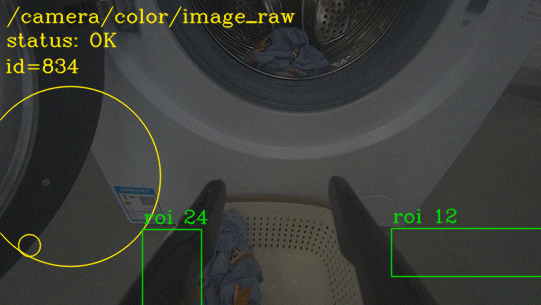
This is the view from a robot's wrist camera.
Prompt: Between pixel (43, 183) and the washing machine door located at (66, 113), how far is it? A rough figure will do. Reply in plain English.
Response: Straight-line distance, the washing machine door located at (66, 113) to pixel (43, 183): 6 cm.

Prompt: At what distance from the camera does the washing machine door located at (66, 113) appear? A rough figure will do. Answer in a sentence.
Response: The z-distance from the camera to the washing machine door located at (66, 113) is 22 cm.

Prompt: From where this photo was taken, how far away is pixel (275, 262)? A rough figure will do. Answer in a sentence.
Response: The camera sees pixel (275, 262) at a depth of 45 cm.

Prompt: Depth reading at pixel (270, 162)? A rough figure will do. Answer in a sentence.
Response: Measured from the camera, pixel (270, 162) is 38 cm away.

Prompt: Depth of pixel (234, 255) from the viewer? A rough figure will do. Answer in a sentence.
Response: Pixel (234, 255) is at a depth of 41 cm.

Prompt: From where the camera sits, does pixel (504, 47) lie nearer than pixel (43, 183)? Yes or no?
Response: no

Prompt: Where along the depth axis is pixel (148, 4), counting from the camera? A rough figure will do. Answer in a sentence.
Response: Judging by eye, pixel (148, 4) is 24 cm from the camera.

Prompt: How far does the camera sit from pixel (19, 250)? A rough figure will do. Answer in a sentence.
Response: Pixel (19, 250) appears at a camera distance of 23 cm.

